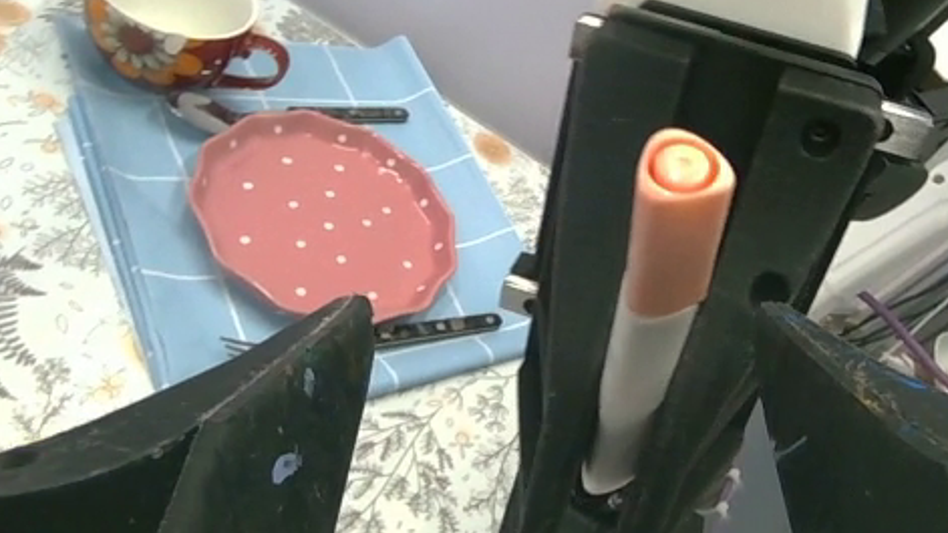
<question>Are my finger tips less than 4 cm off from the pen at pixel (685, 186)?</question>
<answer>no</answer>
